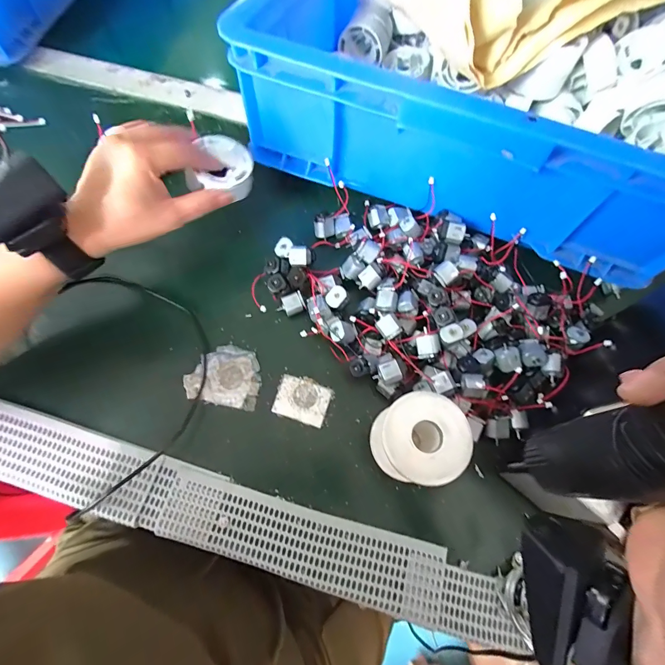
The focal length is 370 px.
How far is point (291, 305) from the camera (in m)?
0.342
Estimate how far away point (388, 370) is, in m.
0.305
